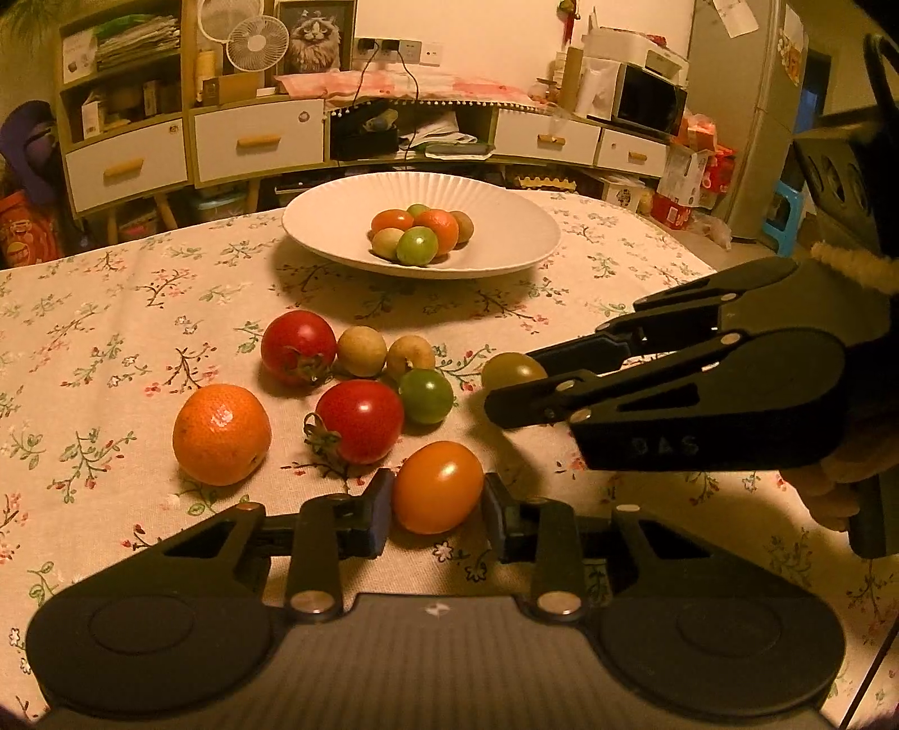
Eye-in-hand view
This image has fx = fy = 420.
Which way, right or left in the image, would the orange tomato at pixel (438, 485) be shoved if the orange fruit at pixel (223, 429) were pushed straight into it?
Right.
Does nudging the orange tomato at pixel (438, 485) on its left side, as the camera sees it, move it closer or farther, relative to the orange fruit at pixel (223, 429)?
Farther.
